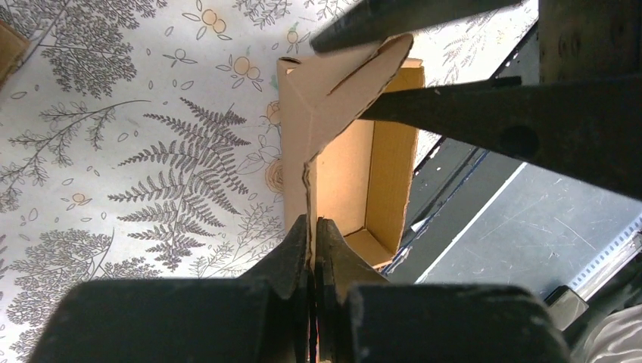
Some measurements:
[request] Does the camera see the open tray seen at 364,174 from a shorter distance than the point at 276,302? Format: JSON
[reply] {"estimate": false}
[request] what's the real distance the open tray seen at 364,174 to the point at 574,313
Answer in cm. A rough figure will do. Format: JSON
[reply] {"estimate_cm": 60}
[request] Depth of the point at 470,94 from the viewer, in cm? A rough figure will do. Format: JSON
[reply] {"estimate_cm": 8}
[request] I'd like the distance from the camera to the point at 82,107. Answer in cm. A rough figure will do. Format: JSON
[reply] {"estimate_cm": 22}
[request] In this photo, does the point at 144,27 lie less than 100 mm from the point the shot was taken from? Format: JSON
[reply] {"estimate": false}
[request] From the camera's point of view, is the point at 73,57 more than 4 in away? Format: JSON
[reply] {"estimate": true}
